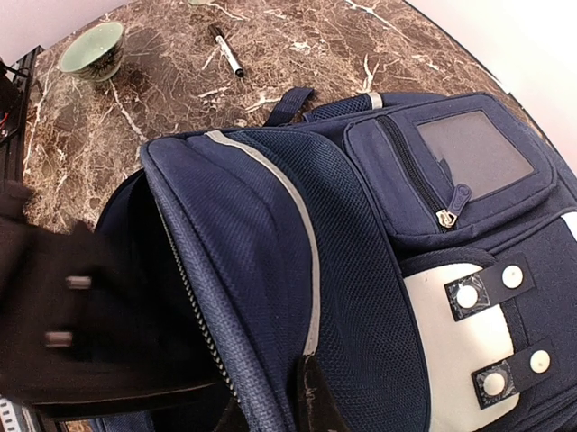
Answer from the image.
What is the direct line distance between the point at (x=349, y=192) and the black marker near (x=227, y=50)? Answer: approximately 318 millimeters
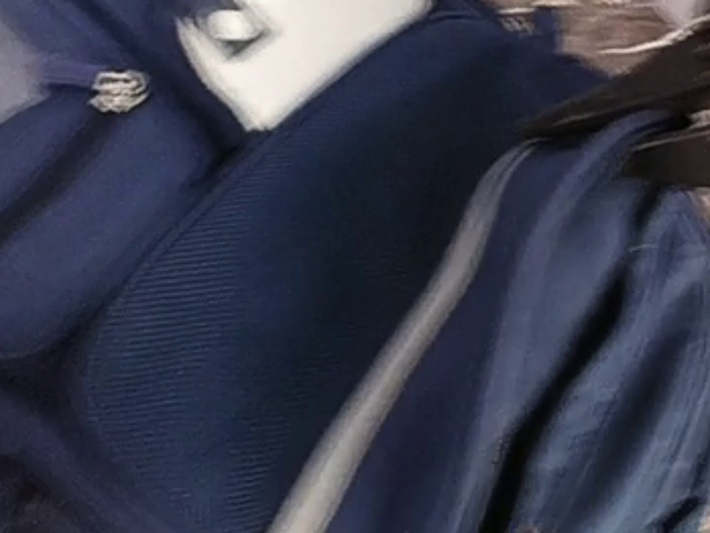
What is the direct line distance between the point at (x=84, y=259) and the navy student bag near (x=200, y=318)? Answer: approximately 44 millimeters
